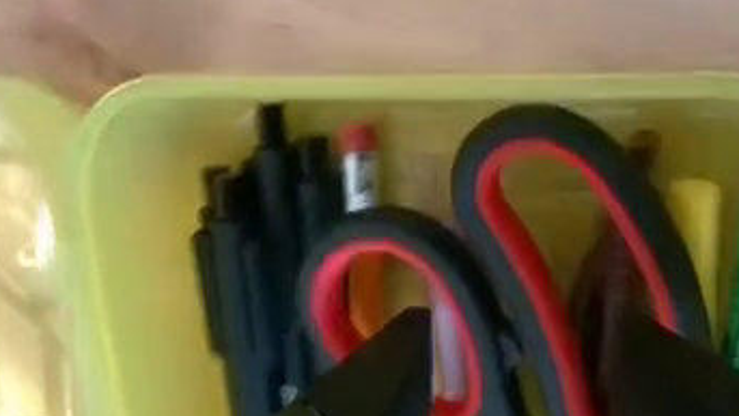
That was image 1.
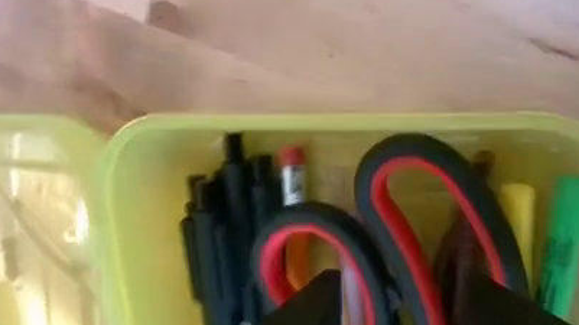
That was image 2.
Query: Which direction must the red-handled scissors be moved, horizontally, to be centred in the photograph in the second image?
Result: left
